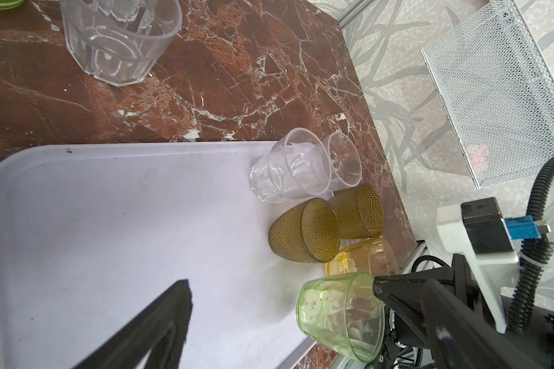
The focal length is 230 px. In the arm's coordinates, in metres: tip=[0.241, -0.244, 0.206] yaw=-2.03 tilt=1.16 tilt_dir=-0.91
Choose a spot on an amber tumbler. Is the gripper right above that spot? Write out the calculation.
Amber tumbler: pixel (304, 238)
Where the gripper would land: (157, 299)
Error right in the image ≈ 0.109 m
Error up in the image ≈ 0.054 m
Image right, in the arm's axes = (cos(yaw), sin(yaw)) = (cos(-2.03), sin(-2.03)) = (-0.443, -0.896)
Image up, in the arm's axes = (-sin(yaw), cos(yaw)) = (0.896, -0.443)
Move = error right · image right + error up · image up = 0.109 · (-0.443, -0.896) + 0.054 · (0.896, -0.443) = (0.000, -0.122) m
Goal = tip + move = (0.241, -0.244) + (0.000, -0.122) = (0.241, -0.366) m
Length of the move = √(0.000² + (-0.122)²) = 0.122 m
Lined up (within 0.02 m)? 0.122 ≥ 0.02, so no
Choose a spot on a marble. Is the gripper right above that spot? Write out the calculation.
Marble: pixel (251, 75)
Where the gripper would land: (157, 299)
Error right in the image ≈ 0.057 m
Error up in the image ≈ 0.315 m
Image right, in the arm's axes = (cos(yaw), sin(yaw)) = (cos(-2.03), sin(-2.03)) = (-0.443, -0.896)
Image up, in the arm's axes = (-sin(yaw), cos(yaw)) = (0.896, -0.443)
Move = error right · image right + error up · image up = 0.057 · (-0.443, -0.896) + 0.315 · (0.896, -0.443) = (0.257, -0.191) m
Goal = tip + move = (0.241, -0.244) + (0.257, -0.191) = (0.498, -0.435) m
Length of the move = √(0.257² + (-0.191)²) = 0.320 m
Lined up (within 0.02 m)? 0.320 ≥ 0.02, so no
